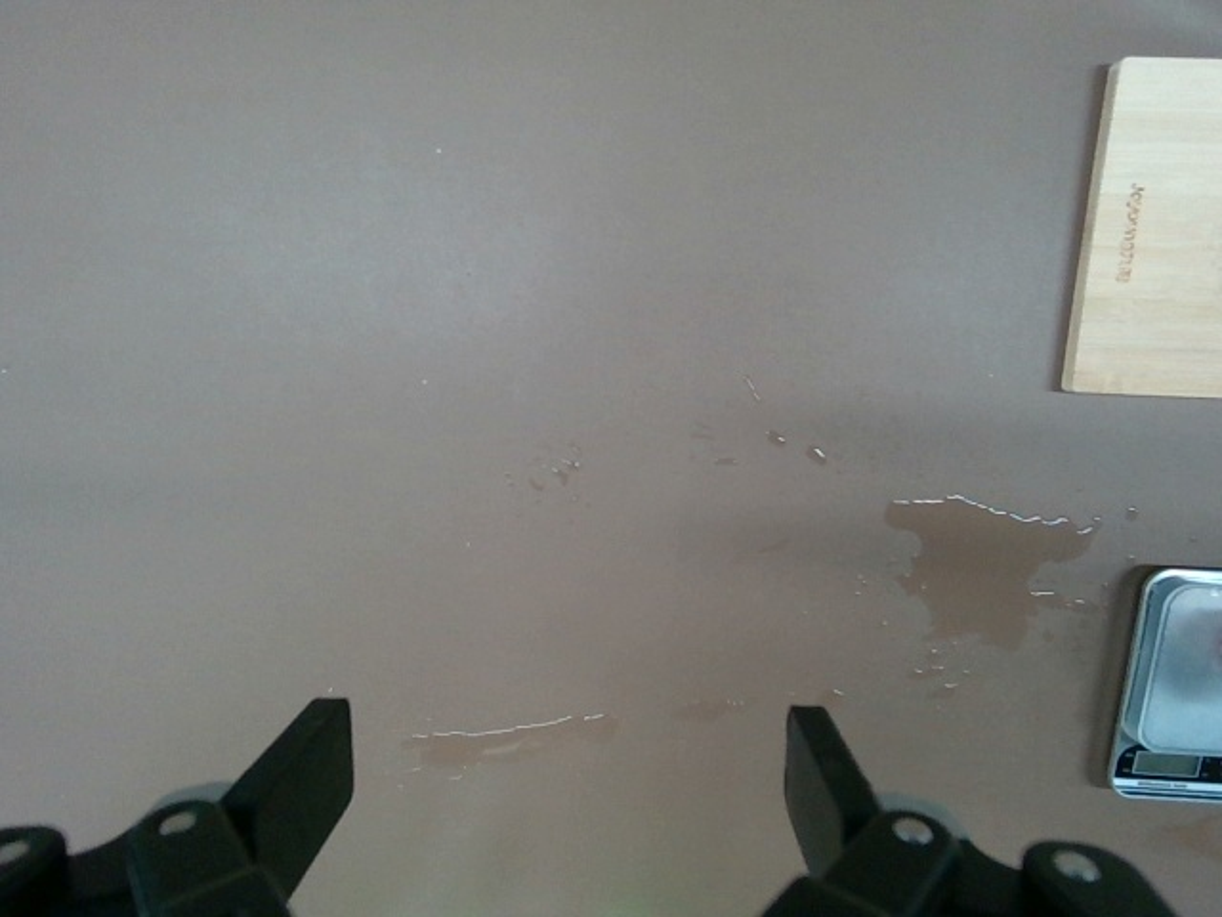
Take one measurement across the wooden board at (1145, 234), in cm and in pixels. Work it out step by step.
Actual span ≈ 24.2 cm
Opposite edges: (1141, 394), (1151, 60)
Span in the image = √((1151 - 1141)² + (394 - 60)²) = 334 px
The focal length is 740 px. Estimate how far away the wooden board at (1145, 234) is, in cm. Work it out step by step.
Distance from the camera = focal length · actual span / span in the image = 740 · 24.2 / 334 = 53.6 cm
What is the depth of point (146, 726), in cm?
65.7
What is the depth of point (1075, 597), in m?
0.613
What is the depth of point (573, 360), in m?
0.587
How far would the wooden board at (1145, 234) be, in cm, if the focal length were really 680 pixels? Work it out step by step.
Distance from the camera = focal length · actual span / span in the image = 680 · 24.2 / 334 = 49.3 cm
